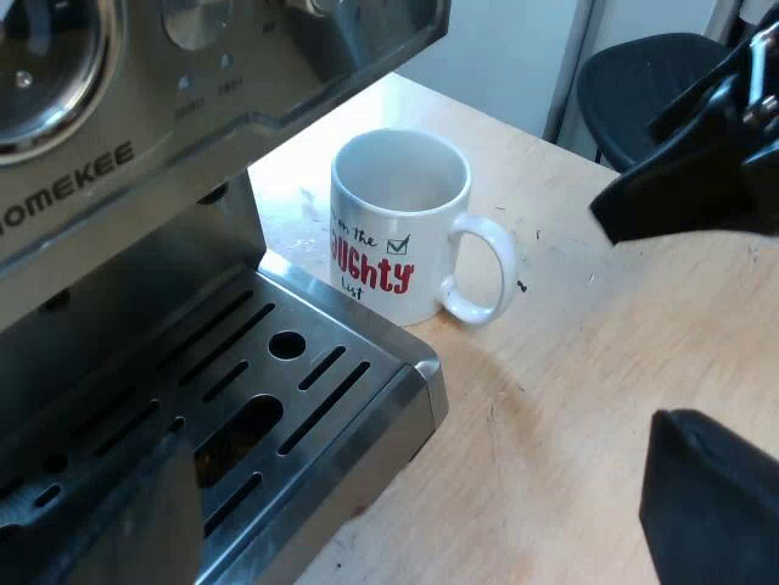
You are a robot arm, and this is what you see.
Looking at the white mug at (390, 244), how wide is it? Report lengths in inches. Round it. 4 in.
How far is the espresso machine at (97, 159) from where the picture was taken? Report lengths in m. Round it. 0.15 m.
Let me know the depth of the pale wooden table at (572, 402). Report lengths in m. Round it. 0.43 m.
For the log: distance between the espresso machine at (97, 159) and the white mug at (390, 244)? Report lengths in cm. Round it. 26 cm.
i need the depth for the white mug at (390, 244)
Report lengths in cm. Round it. 41 cm.
